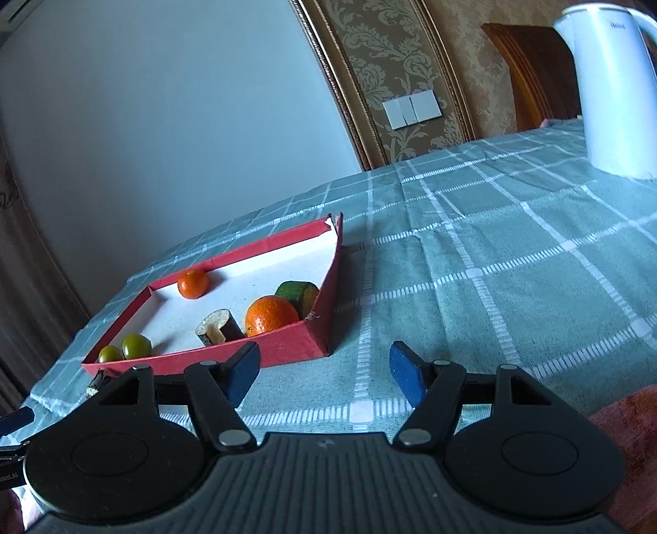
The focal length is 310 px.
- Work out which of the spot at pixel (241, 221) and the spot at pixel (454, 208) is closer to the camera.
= spot at pixel (454, 208)
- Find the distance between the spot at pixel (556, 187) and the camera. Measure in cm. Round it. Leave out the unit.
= 28
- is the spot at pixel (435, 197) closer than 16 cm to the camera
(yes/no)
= No
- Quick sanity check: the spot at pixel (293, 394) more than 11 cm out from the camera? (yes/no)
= Yes
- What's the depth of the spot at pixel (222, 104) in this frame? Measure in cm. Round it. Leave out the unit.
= 80
